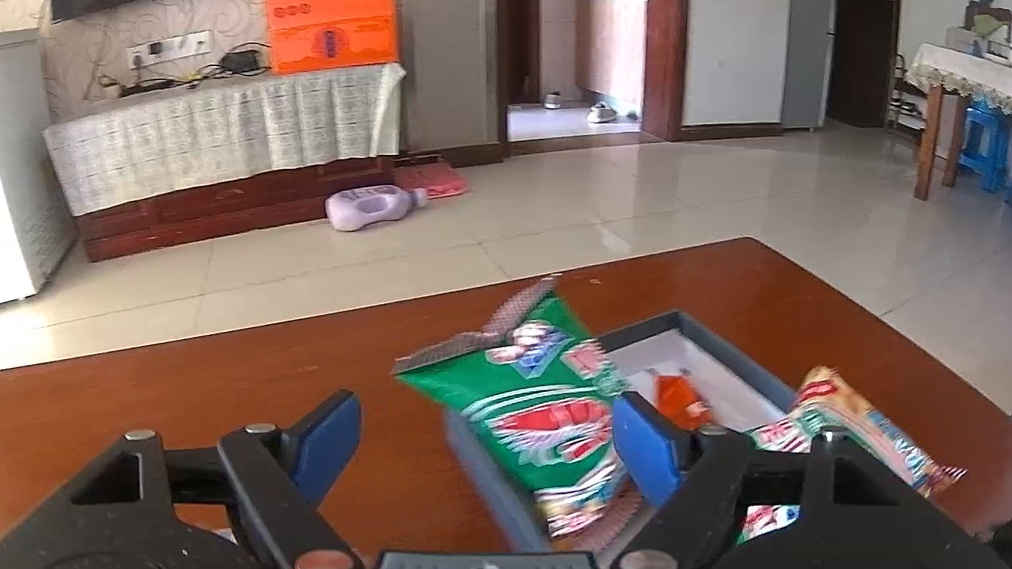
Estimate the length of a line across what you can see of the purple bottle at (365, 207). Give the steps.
Real size ≈ 34.6 cm
Opposite edges: (326, 215), (426, 195)
Apparent size = √((426 − 326)² + (215 − 195)²) = 102 px
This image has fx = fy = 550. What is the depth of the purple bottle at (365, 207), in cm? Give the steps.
Depth = focal length × real size ÷ apparent size = 550 × 34.6 ÷ 102 = 186.6 cm
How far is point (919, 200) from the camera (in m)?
2.05
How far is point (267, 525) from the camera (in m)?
0.07
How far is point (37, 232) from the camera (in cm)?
138.3
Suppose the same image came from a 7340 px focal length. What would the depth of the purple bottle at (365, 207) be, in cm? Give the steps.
Depth = focal length × real size ÷ apparent size = 7340 × 34.6 ÷ 102 = 2489.8 cm
